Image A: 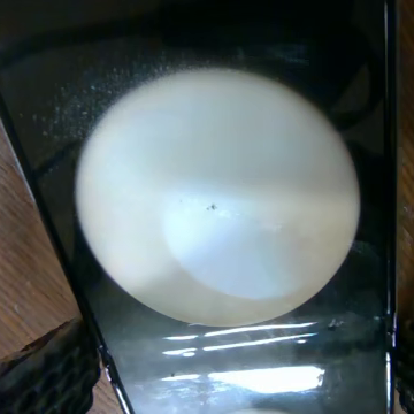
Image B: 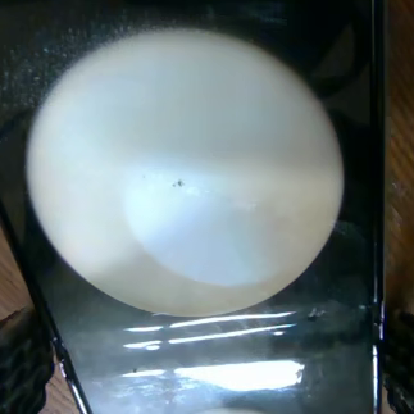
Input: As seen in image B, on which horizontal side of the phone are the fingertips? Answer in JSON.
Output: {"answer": "right"}
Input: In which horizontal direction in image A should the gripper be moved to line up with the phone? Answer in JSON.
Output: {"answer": "left"}
